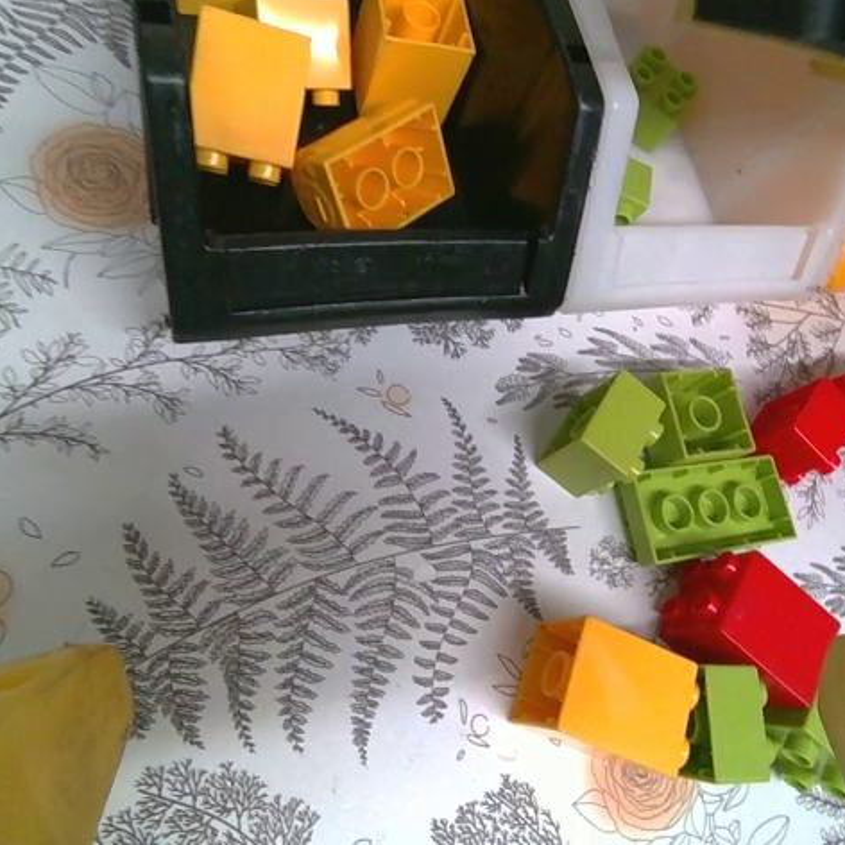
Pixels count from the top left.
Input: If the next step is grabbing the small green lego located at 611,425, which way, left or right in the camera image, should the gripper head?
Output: Right.
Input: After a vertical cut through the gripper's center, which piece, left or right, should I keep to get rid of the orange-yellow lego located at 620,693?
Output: Left.
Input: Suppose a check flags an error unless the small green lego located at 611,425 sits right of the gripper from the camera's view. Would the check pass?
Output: Yes.
